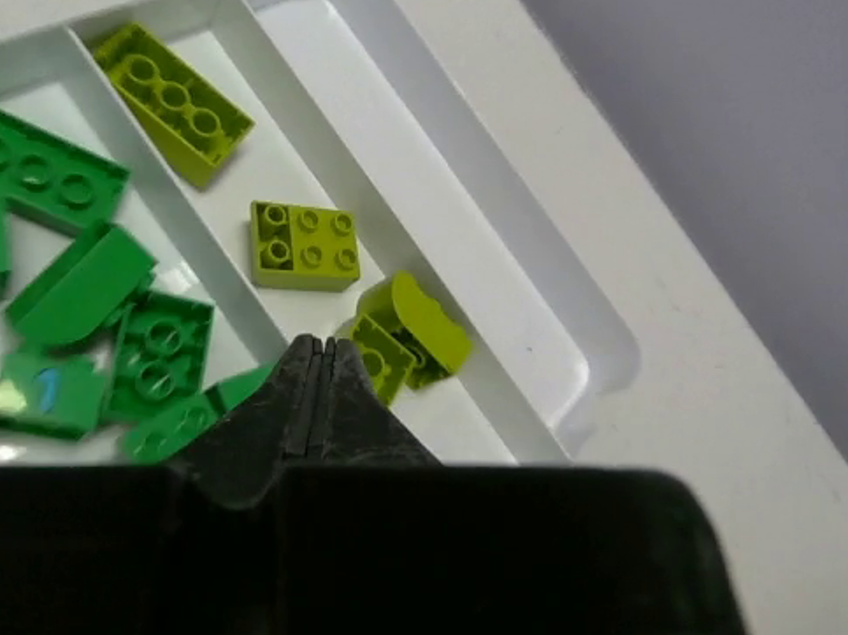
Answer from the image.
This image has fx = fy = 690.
<question>Which border of the image, right or left, is farther from the yellow-green studded plastic brick at (194, 125)?</question>
<answer>right</answer>
<question>Splitting the image down the middle, would the left piece hold more or less of the yellow-green studded plastic brick at (194, 125) than the right piece?</question>
<answer>more</answer>
